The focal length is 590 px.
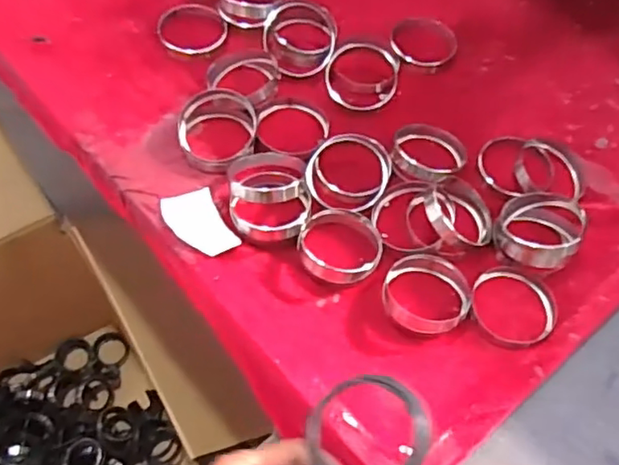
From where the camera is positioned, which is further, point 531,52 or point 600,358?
point 531,52

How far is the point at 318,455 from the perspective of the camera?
1.079 ft

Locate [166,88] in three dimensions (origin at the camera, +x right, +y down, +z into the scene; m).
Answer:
(-0.145, -0.140, 0.616)

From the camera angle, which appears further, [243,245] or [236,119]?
[236,119]

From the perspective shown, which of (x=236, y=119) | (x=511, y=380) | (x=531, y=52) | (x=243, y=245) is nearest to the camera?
(x=511, y=380)

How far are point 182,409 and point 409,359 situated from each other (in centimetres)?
41.9

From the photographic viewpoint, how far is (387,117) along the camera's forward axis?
2.012 ft

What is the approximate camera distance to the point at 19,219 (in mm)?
1195

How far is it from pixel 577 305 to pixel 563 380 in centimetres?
6.8

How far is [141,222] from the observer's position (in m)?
0.547

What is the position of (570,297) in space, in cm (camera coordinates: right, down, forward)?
(22.9, 6.0, 52.0)

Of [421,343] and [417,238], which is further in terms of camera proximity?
[417,238]

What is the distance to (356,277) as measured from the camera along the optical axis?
50.5cm

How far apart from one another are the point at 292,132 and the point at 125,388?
76.8cm

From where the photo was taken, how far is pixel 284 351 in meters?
0.468

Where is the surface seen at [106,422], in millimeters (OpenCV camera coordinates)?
(-383, 359, 1054)

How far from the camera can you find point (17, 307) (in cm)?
106.9

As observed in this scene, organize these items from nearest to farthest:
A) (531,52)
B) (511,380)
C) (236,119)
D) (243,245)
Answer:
(511,380)
(243,245)
(236,119)
(531,52)

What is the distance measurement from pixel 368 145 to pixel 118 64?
0.888 ft

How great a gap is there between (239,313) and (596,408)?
1.002ft

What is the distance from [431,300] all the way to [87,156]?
0.347 metres

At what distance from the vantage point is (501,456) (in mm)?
448

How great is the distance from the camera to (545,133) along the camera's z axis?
0.623 meters
